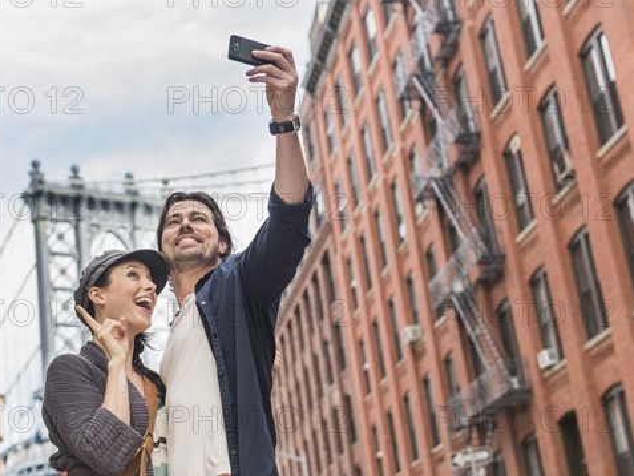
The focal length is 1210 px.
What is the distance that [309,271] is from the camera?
210 feet

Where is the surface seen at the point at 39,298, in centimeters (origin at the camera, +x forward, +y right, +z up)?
(7322, -1690, -368)

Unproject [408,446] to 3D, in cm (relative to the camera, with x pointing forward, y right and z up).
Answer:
(4600, 349, -791)

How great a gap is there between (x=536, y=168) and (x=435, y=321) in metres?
11.7

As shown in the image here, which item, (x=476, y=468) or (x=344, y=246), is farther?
(x=344, y=246)

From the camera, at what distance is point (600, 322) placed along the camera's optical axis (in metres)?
28.8

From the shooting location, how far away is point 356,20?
165 feet

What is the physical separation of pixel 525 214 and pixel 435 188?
20.0 ft

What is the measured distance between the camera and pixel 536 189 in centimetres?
3176

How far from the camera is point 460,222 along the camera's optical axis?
37.4 meters

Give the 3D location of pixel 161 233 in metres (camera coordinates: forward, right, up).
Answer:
(4.86, -0.63, 0.02)

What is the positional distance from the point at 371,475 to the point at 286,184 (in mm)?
47821

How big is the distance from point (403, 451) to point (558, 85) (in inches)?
801

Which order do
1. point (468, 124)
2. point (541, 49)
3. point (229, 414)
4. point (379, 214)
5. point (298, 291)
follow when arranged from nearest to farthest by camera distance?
point (229, 414) → point (541, 49) → point (468, 124) → point (379, 214) → point (298, 291)

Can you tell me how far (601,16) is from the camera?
2747 centimetres

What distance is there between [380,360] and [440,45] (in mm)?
15937

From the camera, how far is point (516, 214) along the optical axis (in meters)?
34.2

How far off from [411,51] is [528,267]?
1146cm

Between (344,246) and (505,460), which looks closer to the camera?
(505,460)

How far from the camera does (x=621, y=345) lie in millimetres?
27164

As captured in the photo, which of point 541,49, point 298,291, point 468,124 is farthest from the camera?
point 298,291

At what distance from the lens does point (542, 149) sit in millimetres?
31499

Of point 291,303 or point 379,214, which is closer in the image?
point 379,214
